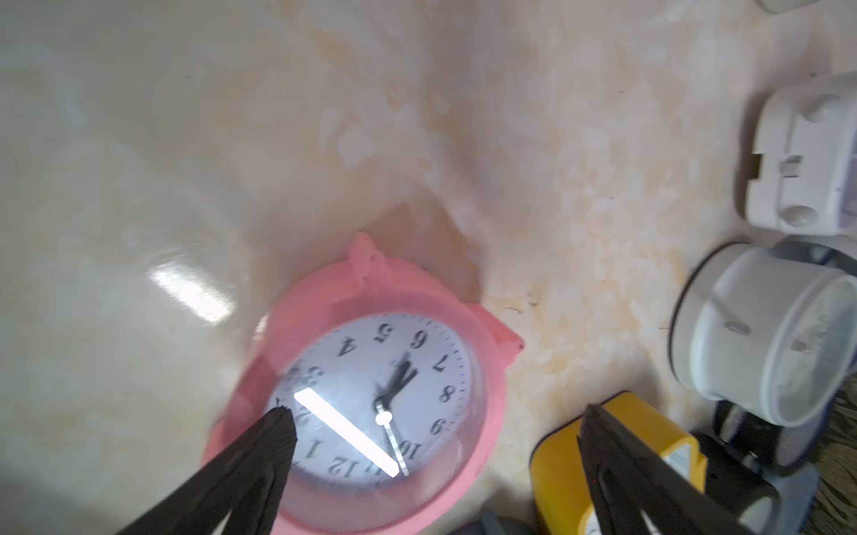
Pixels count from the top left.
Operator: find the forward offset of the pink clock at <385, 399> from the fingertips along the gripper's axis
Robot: About 1.9 centimeters along the axis.
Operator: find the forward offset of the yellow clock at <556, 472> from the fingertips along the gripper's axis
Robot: About 4.2 centimeters along the axis.
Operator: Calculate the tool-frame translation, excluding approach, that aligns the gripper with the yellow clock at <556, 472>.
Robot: The alignment correction needed for the yellow clock at <556, 472> in the tool frame is 7.4 centimeters right and 10.1 centimeters down.
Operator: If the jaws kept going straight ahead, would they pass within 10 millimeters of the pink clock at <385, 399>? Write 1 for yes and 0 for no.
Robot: 0
